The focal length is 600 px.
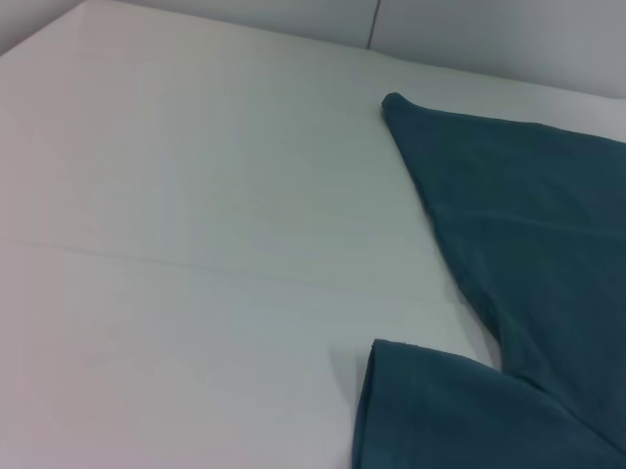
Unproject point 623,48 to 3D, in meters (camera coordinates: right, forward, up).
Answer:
(0.435, 0.854, 0.261)

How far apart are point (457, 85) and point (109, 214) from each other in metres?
0.540

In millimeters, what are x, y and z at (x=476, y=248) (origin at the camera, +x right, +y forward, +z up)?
(108, 399, -9)

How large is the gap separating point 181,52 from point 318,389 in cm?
49.5

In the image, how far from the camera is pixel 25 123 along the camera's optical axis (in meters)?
0.440

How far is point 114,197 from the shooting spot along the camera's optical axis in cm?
37.6

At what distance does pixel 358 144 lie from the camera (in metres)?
0.533

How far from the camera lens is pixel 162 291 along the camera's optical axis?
0.304m

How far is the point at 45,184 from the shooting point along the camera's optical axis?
373 mm

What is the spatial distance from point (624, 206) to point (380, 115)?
0.780 feet

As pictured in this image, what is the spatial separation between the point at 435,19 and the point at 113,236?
63.7 centimetres

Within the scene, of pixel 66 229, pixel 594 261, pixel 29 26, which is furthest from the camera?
pixel 29 26

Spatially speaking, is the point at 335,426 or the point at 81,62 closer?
the point at 335,426

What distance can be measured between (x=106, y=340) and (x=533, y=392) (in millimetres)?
197

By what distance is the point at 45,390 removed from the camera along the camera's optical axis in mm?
237

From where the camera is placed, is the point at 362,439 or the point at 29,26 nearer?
the point at 362,439

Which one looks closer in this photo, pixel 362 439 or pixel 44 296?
pixel 362 439

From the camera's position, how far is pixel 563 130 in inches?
25.78

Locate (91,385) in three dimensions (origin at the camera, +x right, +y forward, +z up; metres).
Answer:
(-0.090, 0.244, -0.062)

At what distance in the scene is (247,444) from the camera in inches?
9.20

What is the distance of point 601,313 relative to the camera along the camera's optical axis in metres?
0.362

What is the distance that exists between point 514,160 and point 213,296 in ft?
1.170

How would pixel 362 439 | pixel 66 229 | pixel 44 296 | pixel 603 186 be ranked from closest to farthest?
pixel 362 439, pixel 44 296, pixel 66 229, pixel 603 186
